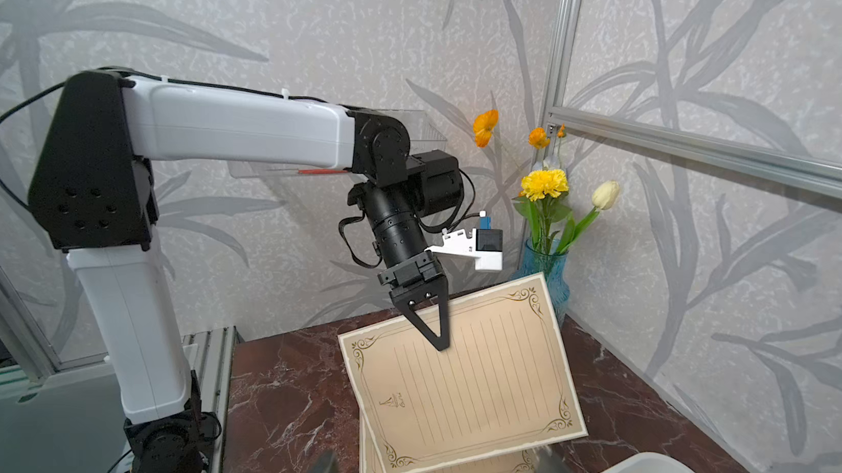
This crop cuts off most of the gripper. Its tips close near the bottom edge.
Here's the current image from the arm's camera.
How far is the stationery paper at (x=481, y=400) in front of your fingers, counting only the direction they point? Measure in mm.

~240 mm

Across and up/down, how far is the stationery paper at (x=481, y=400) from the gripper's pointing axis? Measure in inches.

Right 2.1 in / down 9.0 in

